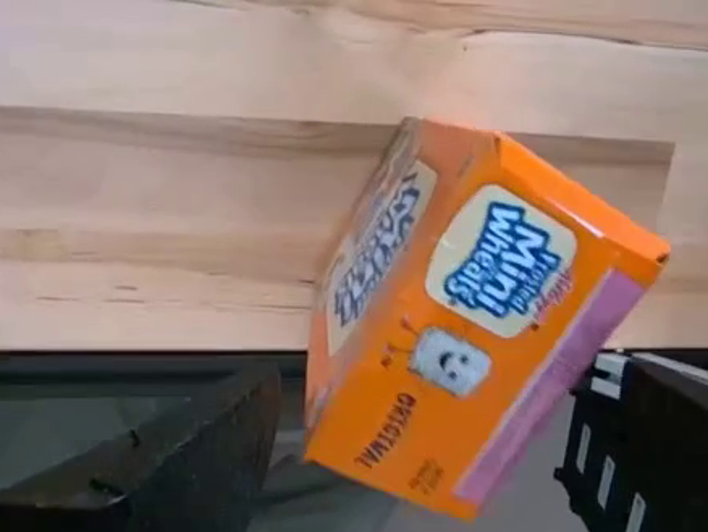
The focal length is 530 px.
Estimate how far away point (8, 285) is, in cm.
20.4
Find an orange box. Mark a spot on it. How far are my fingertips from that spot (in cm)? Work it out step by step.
Where the fingertips would meet: pixel (459, 381), depth ≈ 10.9 cm
Orange box: pixel (488, 272), depth ≈ 9.2 cm
Ahead = object depth - fingertip depth = 9.2 - 10.9 = -1.7 cm
Right of the fingertips ≈ 0.4 cm
Down from the fingertips ≈ -2.2 cm
Distance = √(ahead² + right² + down²) = √((-1.7)² + 0.4² + (-2.2)²) = 2.8 cm
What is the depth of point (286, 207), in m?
0.207
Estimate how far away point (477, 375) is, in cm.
9.8
